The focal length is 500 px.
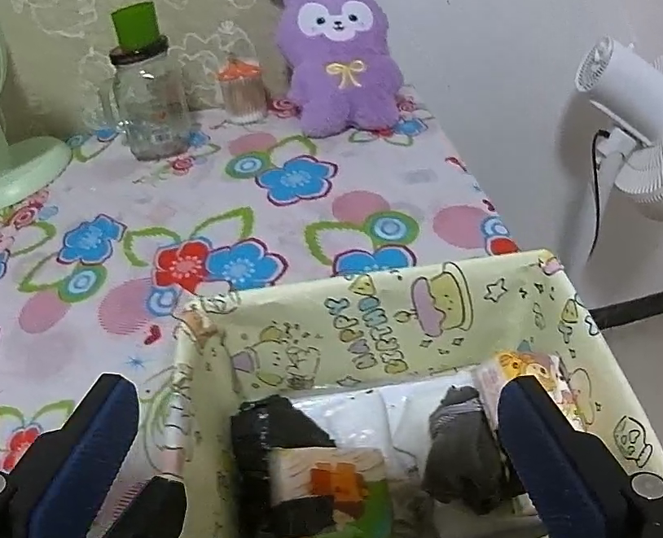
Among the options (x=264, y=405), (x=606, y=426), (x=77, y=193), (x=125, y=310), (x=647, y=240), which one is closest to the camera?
(x=606, y=426)

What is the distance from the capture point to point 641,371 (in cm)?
110.8

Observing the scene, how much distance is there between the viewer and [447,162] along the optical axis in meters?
0.518

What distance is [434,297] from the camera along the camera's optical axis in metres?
0.256

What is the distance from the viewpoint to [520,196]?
0.869 m

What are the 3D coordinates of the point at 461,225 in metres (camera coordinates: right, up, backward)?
(0.115, 0.038, -0.434)

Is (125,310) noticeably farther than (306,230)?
No

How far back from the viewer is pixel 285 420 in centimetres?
24.5

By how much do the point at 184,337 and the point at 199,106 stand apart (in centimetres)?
54.7

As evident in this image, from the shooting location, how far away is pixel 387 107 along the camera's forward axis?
0.571 m

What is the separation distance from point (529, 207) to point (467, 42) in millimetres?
353

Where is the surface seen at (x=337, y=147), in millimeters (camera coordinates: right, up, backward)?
(7, 137, -557)

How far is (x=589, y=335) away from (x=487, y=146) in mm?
645

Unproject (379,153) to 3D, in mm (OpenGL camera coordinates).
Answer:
(53, 126, -539)

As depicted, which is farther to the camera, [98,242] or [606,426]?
[98,242]

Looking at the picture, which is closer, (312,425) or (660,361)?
(312,425)

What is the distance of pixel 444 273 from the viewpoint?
250mm

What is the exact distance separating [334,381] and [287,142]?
0.364 m

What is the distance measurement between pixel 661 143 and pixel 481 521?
61.9 centimetres

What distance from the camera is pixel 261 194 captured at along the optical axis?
49.4cm

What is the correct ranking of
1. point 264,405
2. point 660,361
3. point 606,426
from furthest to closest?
point 660,361 → point 264,405 → point 606,426

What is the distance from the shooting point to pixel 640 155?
625 millimetres

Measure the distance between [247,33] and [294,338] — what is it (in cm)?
52.2
